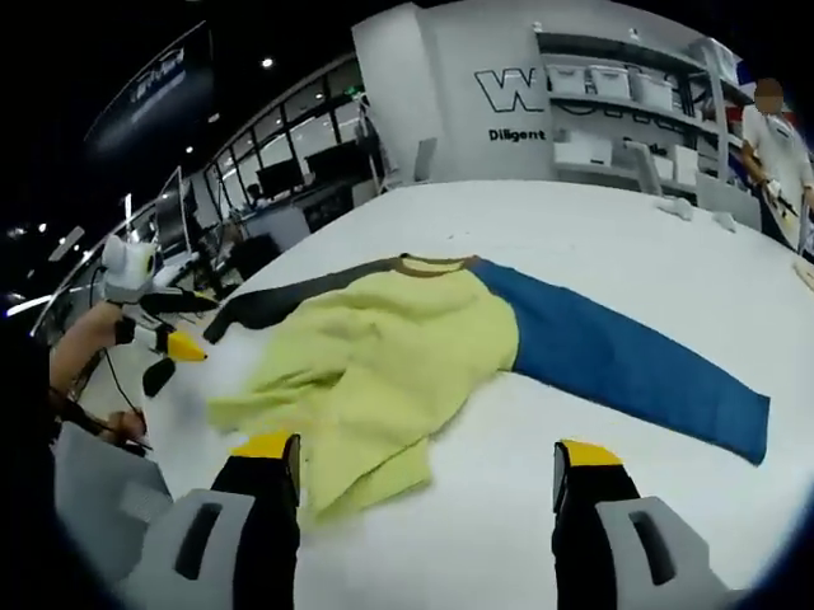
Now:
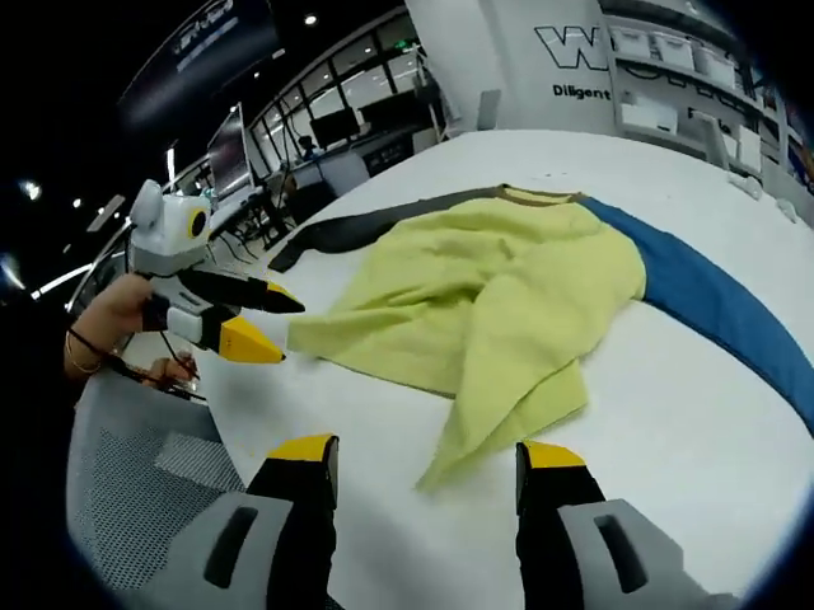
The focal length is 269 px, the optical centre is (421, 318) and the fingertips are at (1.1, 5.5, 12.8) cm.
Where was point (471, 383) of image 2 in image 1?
[318, 462]
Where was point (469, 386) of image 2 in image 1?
[317, 465]
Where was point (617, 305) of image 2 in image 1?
[475, 380]
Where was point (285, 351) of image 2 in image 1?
[205, 424]
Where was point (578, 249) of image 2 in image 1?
[446, 325]
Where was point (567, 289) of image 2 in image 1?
[425, 369]
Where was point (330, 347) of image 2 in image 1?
[236, 422]
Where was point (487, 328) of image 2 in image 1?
[339, 413]
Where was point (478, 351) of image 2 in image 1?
[328, 434]
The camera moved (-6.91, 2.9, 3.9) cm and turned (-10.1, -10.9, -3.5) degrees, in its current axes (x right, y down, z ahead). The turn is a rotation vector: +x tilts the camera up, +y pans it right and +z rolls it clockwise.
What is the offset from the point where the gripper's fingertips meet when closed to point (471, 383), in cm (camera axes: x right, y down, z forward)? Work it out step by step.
Same point in image 1: (318, 462)
Lens distortion: too large to triangulate
Depth ≈ 13.8 cm
Right of the camera = (x - centre x) · depth / focal length = (471 - 421) · 13.8 / 269 = 2.6 cm
Down from the camera = (y - centre y) · depth / focal length = (383 - 318) · 13.8 / 269 = 3.3 cm
Offset = (right, down, depth) - fingertips = (2.6, 3.3, 13.8) - (1.1, 5.5, 12.8) = (1.5, -2.2, 1.0) cm
Between the fingers? no
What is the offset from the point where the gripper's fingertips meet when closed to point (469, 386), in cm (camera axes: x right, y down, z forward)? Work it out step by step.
Same point in image 1: (317, 465)
Lens distortion: too large to triangulate
Depth ≈ 13.6 cm
Right of the camera ≈ 2.5 cm
Down from the camera ≈ 3.6 cm
Offset = (right, down, depth) - fingertips = (2.5, 3.6, 13.6) - (1.1, 5.5, 12.8) = (1.4, -1.9, 0.8) cm
Between the fingers? no
